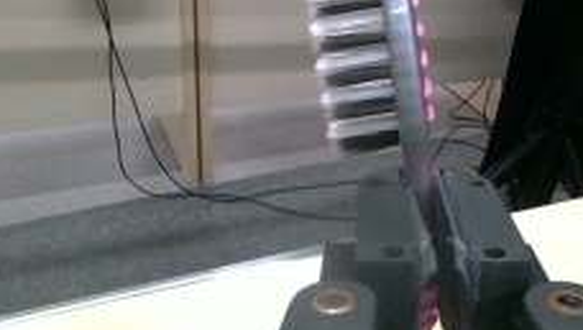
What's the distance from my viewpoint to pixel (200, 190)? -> approx. 1661 mm
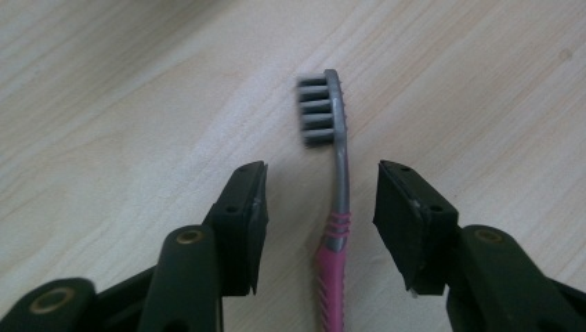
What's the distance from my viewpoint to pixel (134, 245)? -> approx. 118 mm
